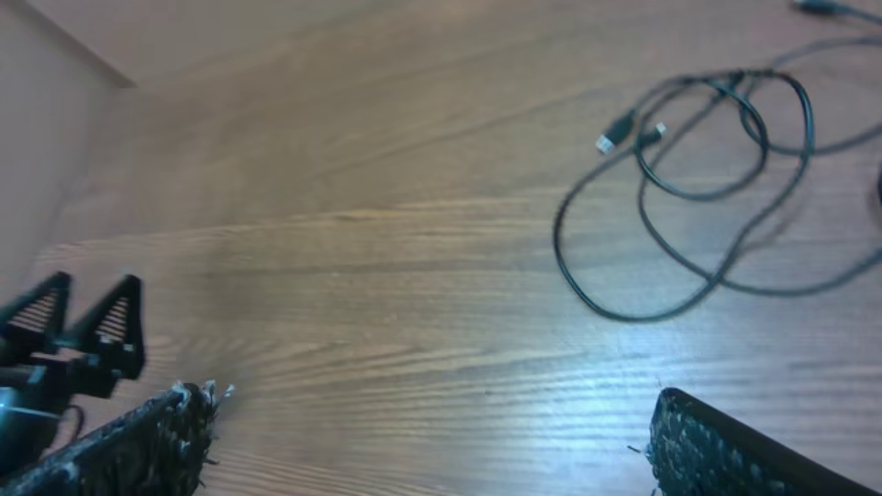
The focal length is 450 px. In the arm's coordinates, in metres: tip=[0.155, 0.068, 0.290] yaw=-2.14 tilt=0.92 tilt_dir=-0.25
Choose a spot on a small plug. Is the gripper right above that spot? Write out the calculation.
Small plug: at (616, 132)
Going straight down, the gripper lands at: (584, 439)
Error right in the picture ≈ 0.066 m
Error up in the picture ≈ 0.279 m
Picture right, in the arm's axes = (cos(yaw), sin(yaw)) = (cos(-2.14), sin(-2.14)) = (-0.539, -0.842)
Picture up, in the arm's axes = (-sin(yaw), cos(yaw)) = (0.842, -0.539)
Move = error right × picture right + error up × picture up = 0.066 × (-0.539, -0.842) + 0.279 × (0.842, -0.539) = (0.199, -0.206) m
Goal = tip + move = (0.155, 0.068) + (0.199, -0.206) = (0.354, -0.138) m
Distance to move = √(0.199² + (-0.206)²) = 0.286 m
Lined up (within 0.02 m)? 0.286 ≥ 0.02, so no
